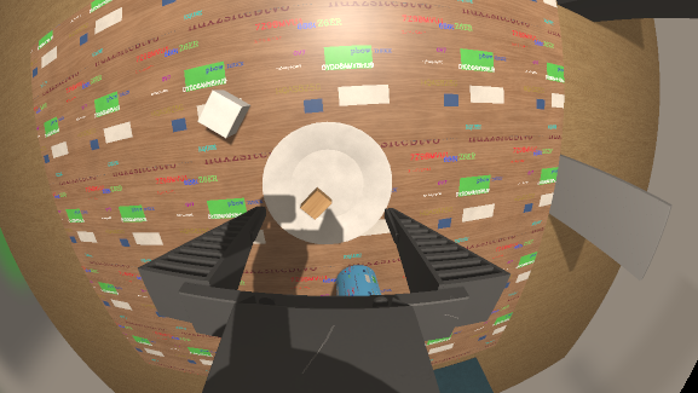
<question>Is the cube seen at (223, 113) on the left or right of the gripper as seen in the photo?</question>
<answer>Confirmed: left.</answer>
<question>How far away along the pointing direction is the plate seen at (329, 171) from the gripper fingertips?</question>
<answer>I'd say 22.4 cm.</answer>
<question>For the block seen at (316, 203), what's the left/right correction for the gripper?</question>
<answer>Maybe 1.4 cm to the left.</answer>
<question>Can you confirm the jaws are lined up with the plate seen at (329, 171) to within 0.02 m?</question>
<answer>No</answer>
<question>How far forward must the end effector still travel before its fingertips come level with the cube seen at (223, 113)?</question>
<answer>Something like 17.8 cm.</answer>
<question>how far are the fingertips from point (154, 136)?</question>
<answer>Approximately 35.6 cm.</answer>
